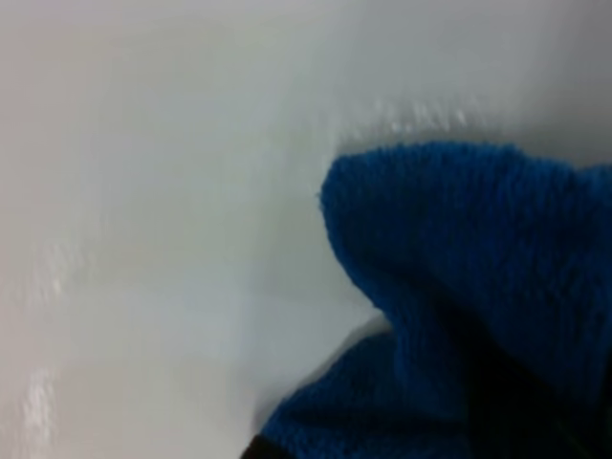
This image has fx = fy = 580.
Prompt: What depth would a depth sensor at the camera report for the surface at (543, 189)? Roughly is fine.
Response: As far as I can tell, the surface at (543, 189) is 11 centimeters from the camera.

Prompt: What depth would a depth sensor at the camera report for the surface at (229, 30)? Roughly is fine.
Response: As far as I can tell, the surface at (229, 30) is 11 centimeters from the camera.

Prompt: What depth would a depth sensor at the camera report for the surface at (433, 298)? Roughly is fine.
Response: As far as I can tell, the surface at (433, 298) is 12 centimeters from the camera.

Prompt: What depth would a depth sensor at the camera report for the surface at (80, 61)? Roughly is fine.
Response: As far as I can tell, the surface at (80, 61) is 12 centimeters from the camera.

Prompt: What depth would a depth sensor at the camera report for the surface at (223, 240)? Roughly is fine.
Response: As far as I can tell, the surface at (223, 240) is 12 centimeters from the camera.

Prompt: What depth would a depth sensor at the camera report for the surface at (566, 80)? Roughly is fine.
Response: As far as I can tell, the surface at (566, 80) is 11 centimeters from the camera.

